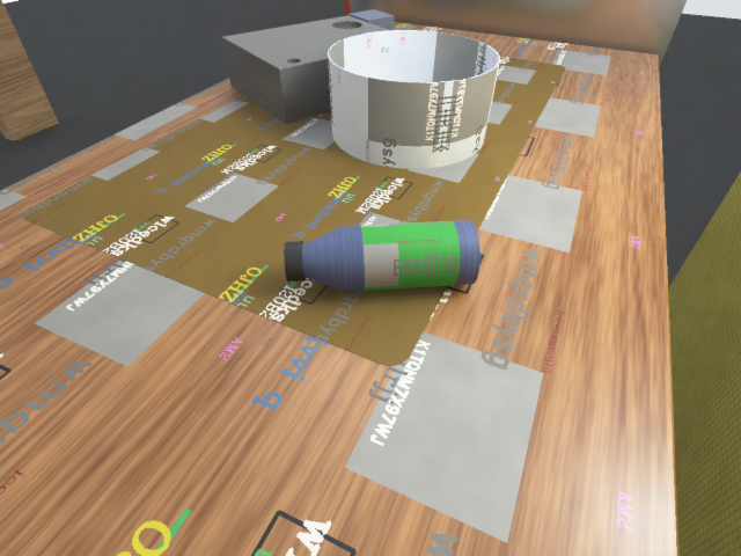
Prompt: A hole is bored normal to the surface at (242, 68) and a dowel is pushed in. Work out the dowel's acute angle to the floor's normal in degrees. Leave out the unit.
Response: 90

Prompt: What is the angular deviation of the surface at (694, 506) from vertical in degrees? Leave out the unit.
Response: 0

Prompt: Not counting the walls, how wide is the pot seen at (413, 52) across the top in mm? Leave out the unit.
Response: 188

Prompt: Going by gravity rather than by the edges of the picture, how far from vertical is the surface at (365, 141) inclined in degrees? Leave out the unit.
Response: 1

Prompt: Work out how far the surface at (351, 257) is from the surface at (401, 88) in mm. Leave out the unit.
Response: 213

